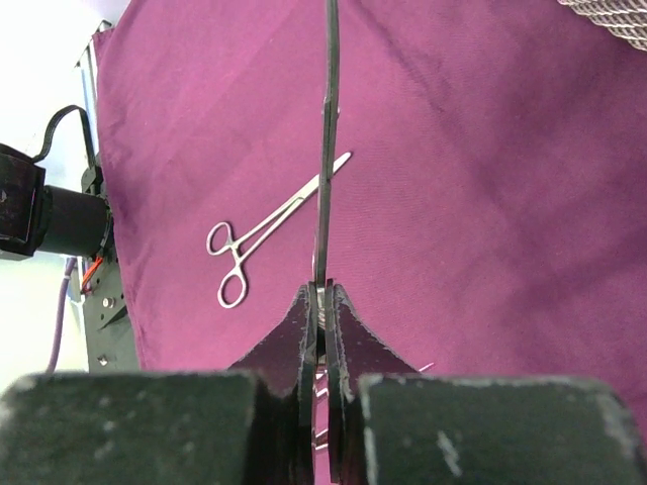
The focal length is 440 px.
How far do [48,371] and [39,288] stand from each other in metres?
0.131

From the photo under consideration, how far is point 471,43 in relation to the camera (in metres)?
0.223

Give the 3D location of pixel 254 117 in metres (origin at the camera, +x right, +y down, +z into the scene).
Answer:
(-0.052, -0.094, 0.330)

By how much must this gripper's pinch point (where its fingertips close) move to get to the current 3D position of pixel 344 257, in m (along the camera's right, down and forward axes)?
(0.012, -0.009, 0.103)

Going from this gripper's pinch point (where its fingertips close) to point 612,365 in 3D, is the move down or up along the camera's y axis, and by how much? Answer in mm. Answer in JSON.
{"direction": "down", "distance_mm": 29}

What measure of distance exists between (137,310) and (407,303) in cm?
26.2

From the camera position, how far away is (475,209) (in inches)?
8.12

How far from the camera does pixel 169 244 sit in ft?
1.227

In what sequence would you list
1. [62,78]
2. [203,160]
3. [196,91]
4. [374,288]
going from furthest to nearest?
[62,78] > [196,91] > [203,160] > [374,288]

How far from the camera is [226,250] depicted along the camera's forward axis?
32.1 cm

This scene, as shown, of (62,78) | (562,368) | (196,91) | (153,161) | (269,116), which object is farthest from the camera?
(62,78)

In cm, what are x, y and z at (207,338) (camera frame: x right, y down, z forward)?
(-8.4, 7.1, 31.9)

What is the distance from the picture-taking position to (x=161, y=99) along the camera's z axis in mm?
429

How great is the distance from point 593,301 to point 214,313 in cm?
24.0

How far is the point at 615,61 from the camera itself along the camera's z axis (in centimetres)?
17.9

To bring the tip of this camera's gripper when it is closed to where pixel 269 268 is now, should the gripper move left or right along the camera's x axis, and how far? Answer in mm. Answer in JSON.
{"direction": "left", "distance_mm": 36}

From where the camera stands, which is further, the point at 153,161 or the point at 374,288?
the point at 153,161

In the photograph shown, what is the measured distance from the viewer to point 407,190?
0.232m

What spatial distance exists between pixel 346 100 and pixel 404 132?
53mm

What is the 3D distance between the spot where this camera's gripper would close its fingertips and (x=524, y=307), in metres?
0.093

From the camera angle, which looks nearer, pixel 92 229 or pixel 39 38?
pixel 92 229

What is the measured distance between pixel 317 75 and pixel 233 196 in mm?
107

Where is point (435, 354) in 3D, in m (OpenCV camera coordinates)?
(0.053, 0.053, 0.207)

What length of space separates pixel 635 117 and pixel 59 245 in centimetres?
43.7

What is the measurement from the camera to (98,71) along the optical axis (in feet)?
1.773

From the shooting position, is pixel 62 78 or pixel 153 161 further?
pixel 62 78

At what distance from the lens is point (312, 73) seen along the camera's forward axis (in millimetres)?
296
